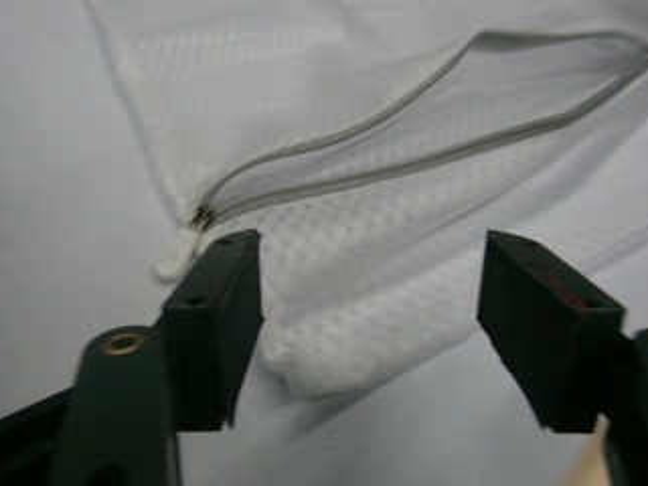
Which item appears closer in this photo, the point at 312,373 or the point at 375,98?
the point at 312,373

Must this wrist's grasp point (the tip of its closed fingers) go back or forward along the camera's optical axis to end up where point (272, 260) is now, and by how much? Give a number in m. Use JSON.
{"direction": "forward", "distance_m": 0.041}

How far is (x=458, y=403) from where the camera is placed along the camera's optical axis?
0.127 meters

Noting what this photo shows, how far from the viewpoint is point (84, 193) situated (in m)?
0.175

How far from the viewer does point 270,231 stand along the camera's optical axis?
0.534 ft

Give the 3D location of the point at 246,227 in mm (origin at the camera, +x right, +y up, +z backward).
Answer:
(-29, 6, -165)

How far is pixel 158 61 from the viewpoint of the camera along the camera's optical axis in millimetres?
234

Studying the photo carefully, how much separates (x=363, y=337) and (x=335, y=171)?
7.3 cm

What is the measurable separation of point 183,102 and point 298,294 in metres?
0.122

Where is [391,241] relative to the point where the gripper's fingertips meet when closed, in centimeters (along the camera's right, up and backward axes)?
(1.4, 0.8, -4.8)

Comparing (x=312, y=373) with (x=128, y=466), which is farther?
(x=312, y=373)

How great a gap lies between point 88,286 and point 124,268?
0.013 m

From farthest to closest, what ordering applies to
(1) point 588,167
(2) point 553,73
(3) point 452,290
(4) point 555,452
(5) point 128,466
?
(2) point 553,73 → (1) point 588,167 → (3) point 452,290 → (4) point 555,452 → (5) point 128,466

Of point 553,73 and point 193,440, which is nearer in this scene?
point 193,440

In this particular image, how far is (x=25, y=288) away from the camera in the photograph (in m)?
0.148

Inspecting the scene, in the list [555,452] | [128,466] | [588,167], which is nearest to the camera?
[128,466]

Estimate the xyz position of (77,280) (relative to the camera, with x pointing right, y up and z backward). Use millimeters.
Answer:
(-84, -13, -151)

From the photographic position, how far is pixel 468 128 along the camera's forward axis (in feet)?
0.646

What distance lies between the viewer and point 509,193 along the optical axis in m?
0.176

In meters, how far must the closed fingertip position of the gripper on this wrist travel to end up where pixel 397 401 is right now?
0.042

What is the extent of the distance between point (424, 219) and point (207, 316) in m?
0.114

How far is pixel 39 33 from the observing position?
25.2cm

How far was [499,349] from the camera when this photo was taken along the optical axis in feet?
0.300

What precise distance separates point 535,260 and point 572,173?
0.119m

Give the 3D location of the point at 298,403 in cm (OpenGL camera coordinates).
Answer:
(-0.7, -4.6, -12.6)

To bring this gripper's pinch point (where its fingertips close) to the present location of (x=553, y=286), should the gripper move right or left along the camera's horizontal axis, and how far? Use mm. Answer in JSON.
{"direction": "right", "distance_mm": 29}

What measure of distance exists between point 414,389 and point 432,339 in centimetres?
1.8
